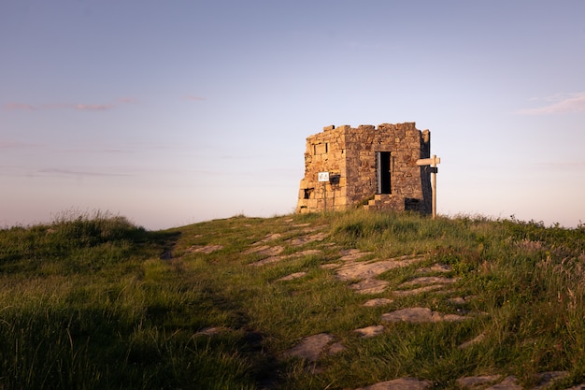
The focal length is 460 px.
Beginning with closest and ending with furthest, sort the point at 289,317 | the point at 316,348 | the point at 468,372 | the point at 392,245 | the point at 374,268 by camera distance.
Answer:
1. the point at 468,372
2. the point at 316,348
3. the point at 289,317
4. the point at 374,268
5. the point at 392,245

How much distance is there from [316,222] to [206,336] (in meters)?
10.8

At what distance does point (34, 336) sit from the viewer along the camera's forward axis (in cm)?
527

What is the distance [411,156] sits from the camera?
23.5 metres

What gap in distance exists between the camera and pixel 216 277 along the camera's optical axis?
11.0 metres

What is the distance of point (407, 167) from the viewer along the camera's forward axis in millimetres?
23422

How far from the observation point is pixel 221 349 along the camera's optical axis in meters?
5.79

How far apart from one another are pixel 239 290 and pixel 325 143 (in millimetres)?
15583

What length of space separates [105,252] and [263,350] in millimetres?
10716

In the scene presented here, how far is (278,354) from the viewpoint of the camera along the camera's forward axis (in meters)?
6.06

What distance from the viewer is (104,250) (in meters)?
15.6

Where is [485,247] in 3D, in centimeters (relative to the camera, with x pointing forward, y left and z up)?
(1016, -429, -116)

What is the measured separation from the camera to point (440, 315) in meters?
6.43

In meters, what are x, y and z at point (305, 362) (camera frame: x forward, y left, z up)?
(5.70, -0.16, -2.09)

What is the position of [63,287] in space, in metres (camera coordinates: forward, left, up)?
(8.74, 4.39, -1.77)

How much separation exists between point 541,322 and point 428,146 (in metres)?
20.1

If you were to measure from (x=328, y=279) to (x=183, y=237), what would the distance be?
12053 mm

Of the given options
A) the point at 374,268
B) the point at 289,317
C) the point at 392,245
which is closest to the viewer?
the point at 289,317

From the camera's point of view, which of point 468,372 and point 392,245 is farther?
point 392,245

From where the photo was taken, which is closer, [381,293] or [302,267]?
[381,293]

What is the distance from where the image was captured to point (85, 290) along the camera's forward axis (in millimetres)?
8531

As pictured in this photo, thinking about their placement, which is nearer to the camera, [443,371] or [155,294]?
[443,371]

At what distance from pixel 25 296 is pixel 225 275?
477 centimetres
